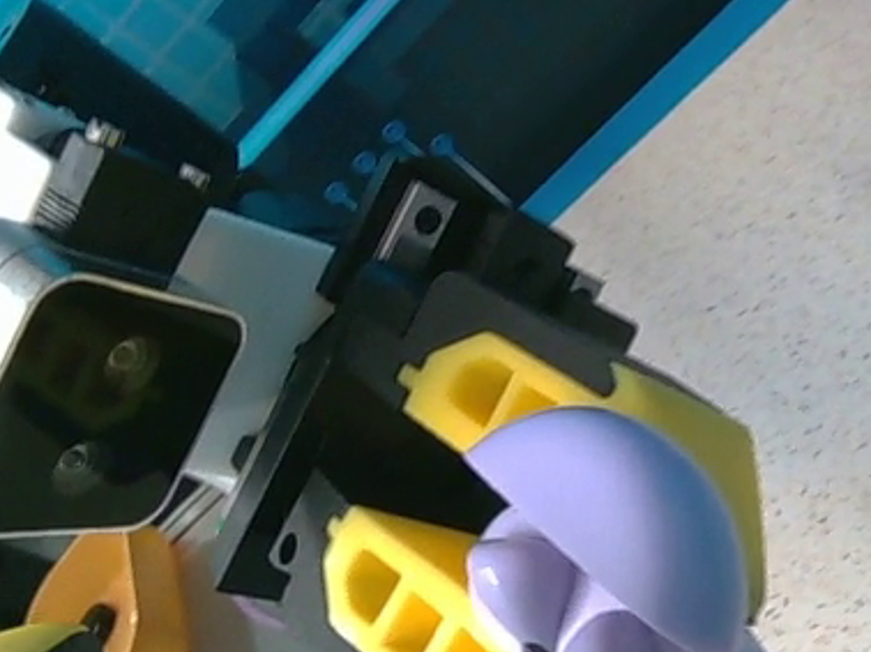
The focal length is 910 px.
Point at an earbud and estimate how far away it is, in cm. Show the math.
Location: (519, 577)
Edges: (490, 540), (560, 628)
Size in the image = sqrt((560 - 490)**2 + (628 - 540)**2) = 112 px
Actual size ~ 1.5 cm
Depth = focal length * actual size / size in the image = 910 * 1.5 / 112 = 12.2 cm
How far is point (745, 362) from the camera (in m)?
0.547
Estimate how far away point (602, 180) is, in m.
0.749
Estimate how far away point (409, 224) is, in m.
0.178
